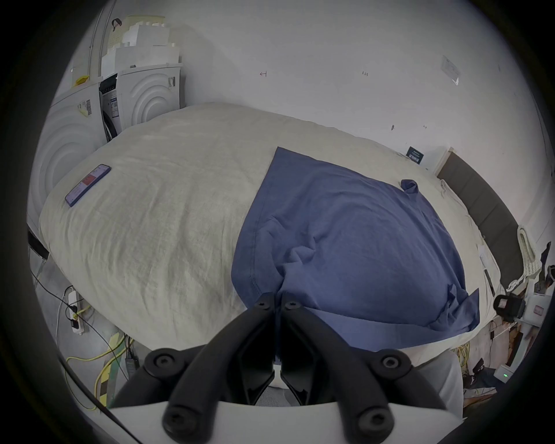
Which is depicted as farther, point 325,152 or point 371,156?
point 371,156

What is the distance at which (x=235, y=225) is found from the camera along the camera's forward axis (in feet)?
0.816

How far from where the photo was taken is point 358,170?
0.488 metres

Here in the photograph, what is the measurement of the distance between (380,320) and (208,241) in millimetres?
275

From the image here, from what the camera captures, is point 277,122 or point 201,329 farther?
point 277,122

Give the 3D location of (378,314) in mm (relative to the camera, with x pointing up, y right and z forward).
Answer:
(-134, 146, 186)

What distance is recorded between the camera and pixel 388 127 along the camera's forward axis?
2.903 feet

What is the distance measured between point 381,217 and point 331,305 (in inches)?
9.94

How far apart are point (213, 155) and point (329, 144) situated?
47.3cm

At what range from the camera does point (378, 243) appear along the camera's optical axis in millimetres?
280

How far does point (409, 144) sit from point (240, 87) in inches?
52.52

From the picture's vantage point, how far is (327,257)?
0.238 metres

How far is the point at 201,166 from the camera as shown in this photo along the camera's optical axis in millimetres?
336

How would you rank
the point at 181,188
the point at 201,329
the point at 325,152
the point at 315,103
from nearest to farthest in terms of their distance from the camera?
the point at 201,329 → the point at 181,188 → the point at 325,152 → the point at 315,103

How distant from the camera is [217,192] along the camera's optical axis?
289 millimetres

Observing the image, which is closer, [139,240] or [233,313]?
[233,313]

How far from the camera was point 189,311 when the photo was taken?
155 mm

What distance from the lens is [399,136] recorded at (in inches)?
35.40

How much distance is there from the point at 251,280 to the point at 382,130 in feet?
4.291

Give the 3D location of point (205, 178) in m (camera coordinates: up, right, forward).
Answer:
(0.091, -0.150, 0.311)

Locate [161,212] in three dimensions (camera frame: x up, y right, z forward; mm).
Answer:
(18, -199, 235)

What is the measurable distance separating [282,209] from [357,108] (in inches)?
42.83

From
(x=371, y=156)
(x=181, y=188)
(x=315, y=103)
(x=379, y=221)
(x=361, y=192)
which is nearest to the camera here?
(x=181, y=188)
